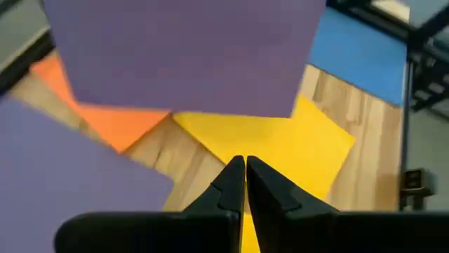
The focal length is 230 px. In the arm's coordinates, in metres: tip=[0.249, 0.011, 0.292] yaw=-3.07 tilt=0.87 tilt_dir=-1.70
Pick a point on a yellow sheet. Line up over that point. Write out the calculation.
Yellow sheet: at (299, 143)
Where the gripper would land: (191, 226)
Offset right in the picture: about 0.203 m
Offset up in the picture: about 0.154 m
Picture right, in the arm's axes = (cos(yaw), sin(yaw)) = (cos(-3.07), sin(-3.07)) = (-0.997, -0.072)
Picture up, in the arm's axes = (-sin(yaw), cos(yaw)) = (0.072, -0.997)
Move = offset right * picture right + offset up * picture up = 0.203 * (-0.997, -0.072) + 0.154 * (0.072, -0.997) = (-0.191, -0.168) m
New position = tip + move = (0.249, 0.011) + (-0.191, -0.168) = (0.058, -0.157) m
Length of the move = sqrt((-0.191)^2 + (-0.168)^2) = 0.254 m
Already lined up (within 0.02 m)? 0.254 >= 0.02, so no
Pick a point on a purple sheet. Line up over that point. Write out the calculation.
Purple sheet: at (67, 178)
Where the gripper would land: (191, 226)
Offset right in the picture: about -0.190 m
Offset up in the picture: about 0.063 m
Picture right, in the arm's axes = (cos(yaw), sin(yaw)) = (cos(-3.07), sin(-3.07)) = (-0.997, -0.072)
Picture up, in the arm's axes = (-sin(yaw), cos(yaw)) = (0.072, -0.997)
Move = offset right * picture right + offset up * picture up = -0.190 * (-0.997, -0.072) + 0.063 * (0.072, -0.997) = (0.194, -0.049) m
New position = tip + move = (0.249, 0.011) + (0.194, -0.049) = (0.443, -0.038) m
Length of the move = sqrt(0.194^2 + (-0.049)^2) = 0.200 m
Already lined up (within 0.02 m)? 0.200 >= 0.02, so no
